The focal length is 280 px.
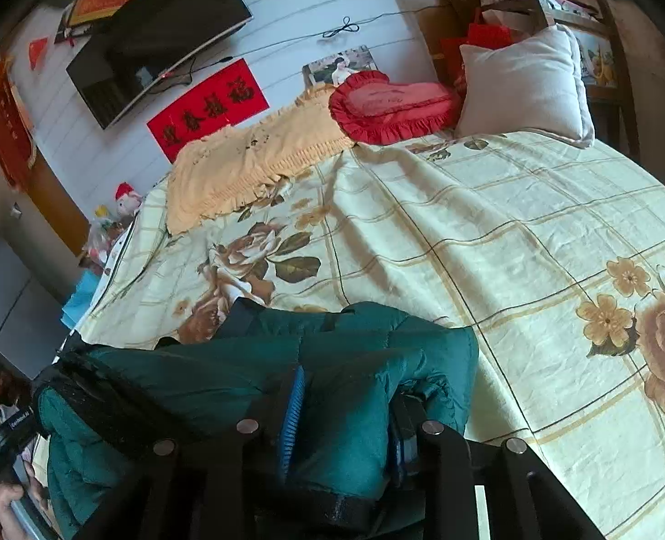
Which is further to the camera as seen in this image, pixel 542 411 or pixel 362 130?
pixel 362 130

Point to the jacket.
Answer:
(240, 357)

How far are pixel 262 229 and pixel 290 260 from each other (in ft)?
0.473

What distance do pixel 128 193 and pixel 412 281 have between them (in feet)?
4.333

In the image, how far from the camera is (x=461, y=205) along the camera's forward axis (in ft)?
1.009

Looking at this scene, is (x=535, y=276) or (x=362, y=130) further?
(x=362, y=130)

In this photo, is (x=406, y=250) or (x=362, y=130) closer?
(x=406, y=250)

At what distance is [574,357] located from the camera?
14.2 centimetres

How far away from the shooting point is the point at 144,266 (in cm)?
79.3

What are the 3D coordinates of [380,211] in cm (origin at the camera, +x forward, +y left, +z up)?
(36.1, -6.2, 7.8)

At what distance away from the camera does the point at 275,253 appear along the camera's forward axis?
0.400 m

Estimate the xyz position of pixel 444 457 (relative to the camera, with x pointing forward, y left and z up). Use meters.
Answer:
(0.061, -0.032, -0.052)

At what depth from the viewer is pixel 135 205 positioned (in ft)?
3.405

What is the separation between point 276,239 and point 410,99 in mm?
568

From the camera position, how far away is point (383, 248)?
300 millimetres

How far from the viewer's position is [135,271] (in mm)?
777

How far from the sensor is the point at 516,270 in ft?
0.717

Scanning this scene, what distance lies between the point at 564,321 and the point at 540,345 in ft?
0.112
